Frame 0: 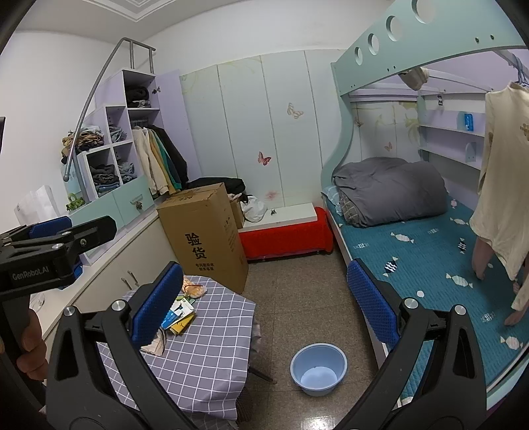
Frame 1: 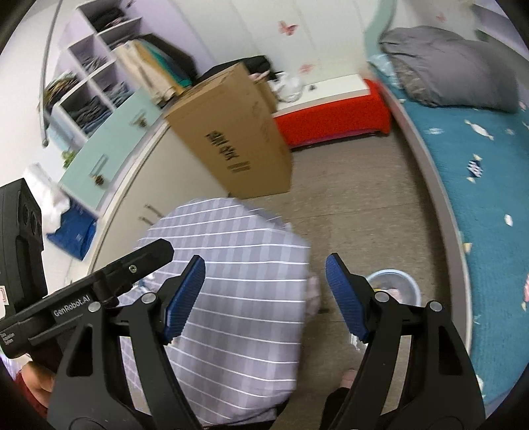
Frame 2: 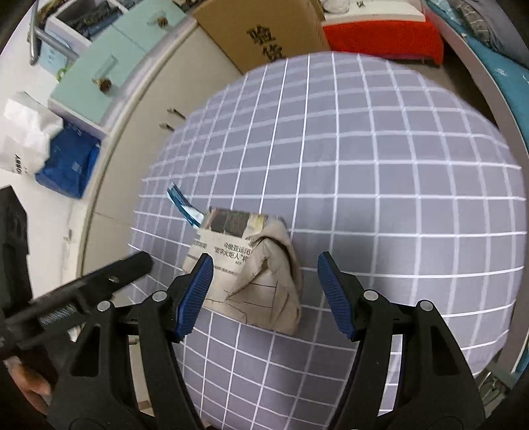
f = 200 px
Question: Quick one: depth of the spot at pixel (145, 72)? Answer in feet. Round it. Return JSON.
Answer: {"answer_ft": 2}

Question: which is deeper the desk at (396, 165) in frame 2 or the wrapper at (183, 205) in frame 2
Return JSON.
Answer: {"answer": "wrapper"}

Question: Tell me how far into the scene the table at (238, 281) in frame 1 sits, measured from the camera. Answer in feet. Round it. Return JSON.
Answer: {"answer_ft": 1}

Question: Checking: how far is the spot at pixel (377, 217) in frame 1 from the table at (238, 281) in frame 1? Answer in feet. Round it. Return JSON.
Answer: {"answer_ft": 3}

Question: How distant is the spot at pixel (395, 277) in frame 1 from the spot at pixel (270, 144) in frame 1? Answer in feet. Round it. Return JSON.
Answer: {"answer_ft": 3}

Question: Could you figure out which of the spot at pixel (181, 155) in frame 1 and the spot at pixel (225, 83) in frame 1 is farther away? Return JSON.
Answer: {"answer": "spot at pixel (181, 155) in frame 1"}

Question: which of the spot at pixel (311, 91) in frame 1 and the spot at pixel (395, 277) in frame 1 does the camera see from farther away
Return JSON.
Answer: {"answer": "spot at pixel (311, 91) in frame 1"}

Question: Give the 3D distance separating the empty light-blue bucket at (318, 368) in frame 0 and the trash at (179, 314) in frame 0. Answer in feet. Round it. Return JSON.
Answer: {"answer_ft": 3}

